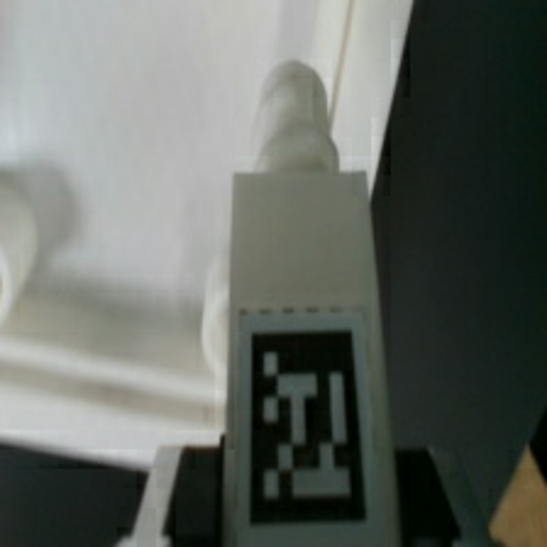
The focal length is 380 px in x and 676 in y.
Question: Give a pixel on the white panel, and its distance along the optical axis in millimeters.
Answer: (123,220), 192 mm

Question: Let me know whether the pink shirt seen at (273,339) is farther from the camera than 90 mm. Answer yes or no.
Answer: I can't spot any pink shirt.

